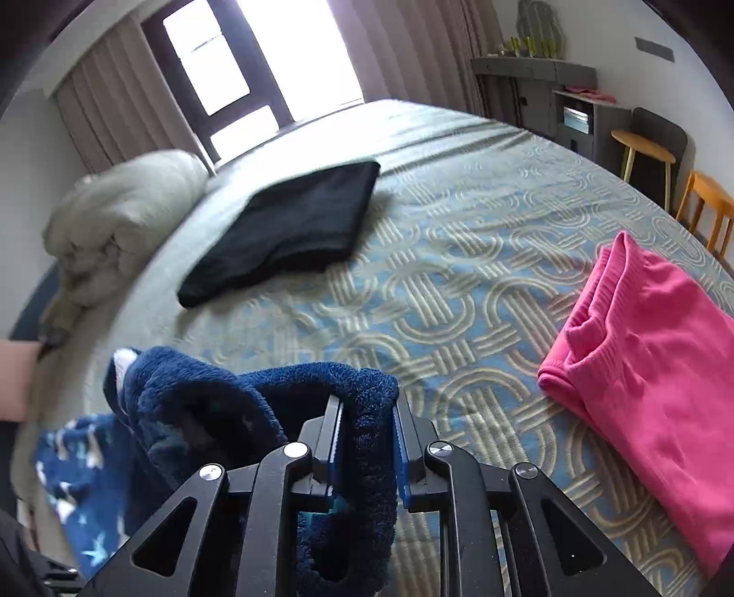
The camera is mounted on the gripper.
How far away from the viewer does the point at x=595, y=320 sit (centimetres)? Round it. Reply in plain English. The depth of the point at x=595, y=320 is 11 centimetres.
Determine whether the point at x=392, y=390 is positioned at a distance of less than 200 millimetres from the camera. Yes.
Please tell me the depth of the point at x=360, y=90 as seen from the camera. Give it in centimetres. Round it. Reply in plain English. Looking through the camera, the point at x=360, y=90 is about 152 centimetres away.
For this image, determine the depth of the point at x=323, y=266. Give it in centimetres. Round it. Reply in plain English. Along the camera's viewing axis, the point at x=323, y=266 is 29 centimetres out.
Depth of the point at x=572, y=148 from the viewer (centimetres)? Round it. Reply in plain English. The z-distance from the camera to the point at x=572, y=148 is 110 centimetres.
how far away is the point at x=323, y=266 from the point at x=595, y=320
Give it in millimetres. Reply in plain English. The Euclidean distance from the point at x=595, y=320 to the point at x=323, y=266 measures 253 millimetres.
